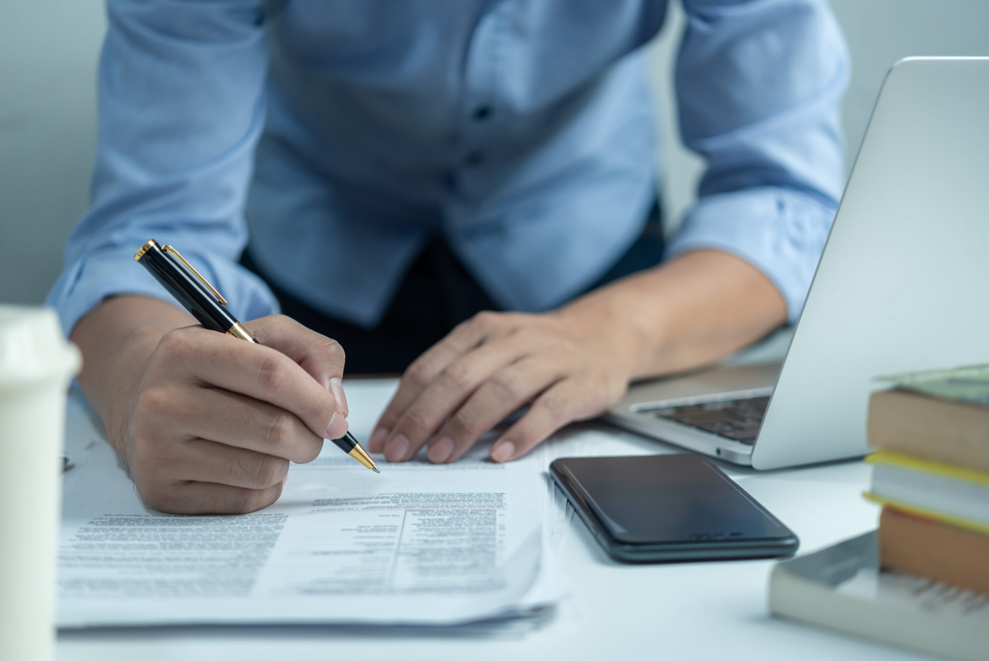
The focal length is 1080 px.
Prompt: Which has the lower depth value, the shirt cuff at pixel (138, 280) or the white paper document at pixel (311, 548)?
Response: I'd say the white paper document.

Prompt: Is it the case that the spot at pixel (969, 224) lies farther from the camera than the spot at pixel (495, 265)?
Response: no

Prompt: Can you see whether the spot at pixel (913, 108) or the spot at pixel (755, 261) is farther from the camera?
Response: The spot at pixel (755, 261) is the farther one.

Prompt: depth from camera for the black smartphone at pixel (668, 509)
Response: That's 44.8 centimetres.

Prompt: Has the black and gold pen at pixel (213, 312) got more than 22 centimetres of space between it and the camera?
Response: yes

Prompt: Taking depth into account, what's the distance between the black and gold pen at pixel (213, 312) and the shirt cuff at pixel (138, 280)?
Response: Roughly 18.2 centimetres.

